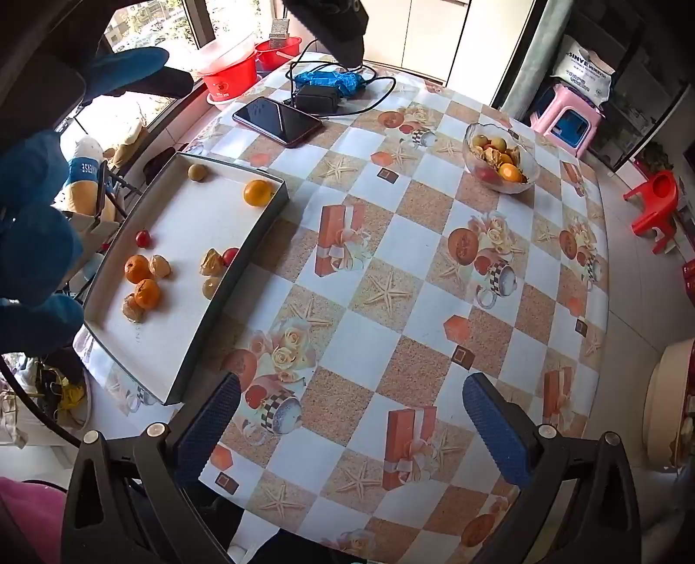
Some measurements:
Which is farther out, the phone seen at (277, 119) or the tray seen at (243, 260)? phone
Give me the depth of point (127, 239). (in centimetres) 26.6
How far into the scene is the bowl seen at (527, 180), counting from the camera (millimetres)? 283
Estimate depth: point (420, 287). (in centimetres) 27.8
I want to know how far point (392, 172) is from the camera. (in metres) 0.319
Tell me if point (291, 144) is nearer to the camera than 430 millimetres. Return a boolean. true
